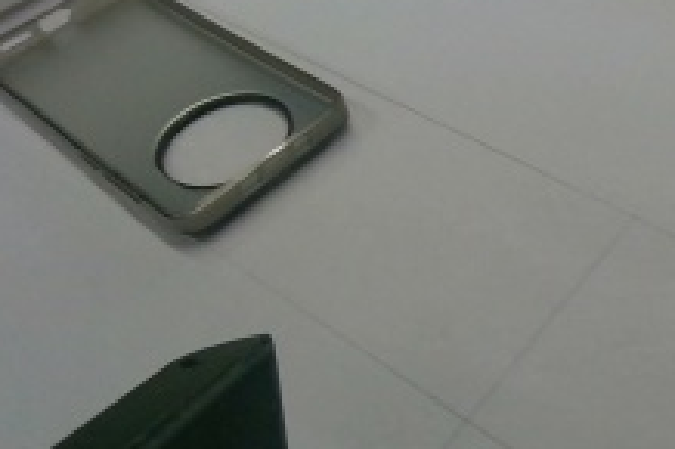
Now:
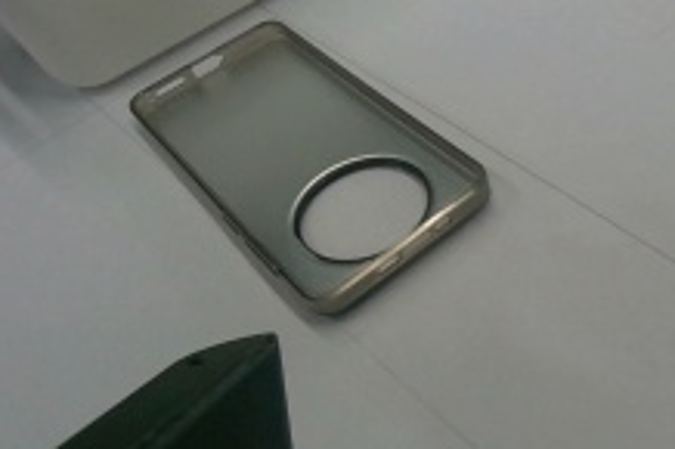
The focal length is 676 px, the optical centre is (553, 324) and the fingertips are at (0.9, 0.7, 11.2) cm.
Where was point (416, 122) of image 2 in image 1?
[274, 58]
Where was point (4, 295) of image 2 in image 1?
out of view
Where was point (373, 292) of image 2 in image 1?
[238, 211]
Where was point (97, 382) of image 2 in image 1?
out of view
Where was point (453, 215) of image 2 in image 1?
[311, 134]
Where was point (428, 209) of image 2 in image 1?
[289, 135]
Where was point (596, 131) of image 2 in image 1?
[447, 58]
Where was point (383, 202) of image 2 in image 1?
[245, 134]
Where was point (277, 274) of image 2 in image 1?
[138, 200]
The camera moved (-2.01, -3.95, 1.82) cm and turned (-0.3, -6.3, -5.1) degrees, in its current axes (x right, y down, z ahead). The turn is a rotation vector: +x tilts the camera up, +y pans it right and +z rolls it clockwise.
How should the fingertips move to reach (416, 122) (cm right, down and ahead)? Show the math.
Match in image 1: (274, 58)
Lens distortion: small
Without the rotation = (274, 58) rotated by (0.3, 6.3, 5.1) degrees = (381, 44)
Disparity in y = 44 - 122 = -78 px
Pixels from centre = 44 - 324 = -280 px
Depth = (focal length · move down - pixels from centre · move ahead) / disparity = (676 · (-3.95) - (-280) · 1.82) / (-78) = (-2670.2 - (-509.6)) / (-78) = -2160.6 / (-78) = 27.7 cm
Right of the camera = (x - centre x) · depth / focal length = (416 - 553) · 27.7 / 676 = -5.6 cm
Down from the camera = (y - centre y) · depth / focal length = (122 - 324) · 27.7 / 676 = -8.3 cm
Offset = (right, down, depth) - fingertips = (-5.6, -8.3, 27.7) - (0.9, 0.7, 11.2) = (-6.5, -9.0, 16.5) cm
If I closed now, would that point be between the fingertips? no
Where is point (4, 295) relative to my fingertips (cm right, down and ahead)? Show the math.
Match in image 1: out of view, so can't triangulate
Depth ≈ 25.2 cm
Right of the camera ≈ -20.7 cm
Down from the camera ≈ -1.1 cm
Offset = (right, down, depth) - fingertips = (-20.7, -1.1, 25.2) - (0.9, 0.7, 11.2) = (-21.6, -1.8, 14.0) cm
If I closed now, would that point be between the fingertips? no
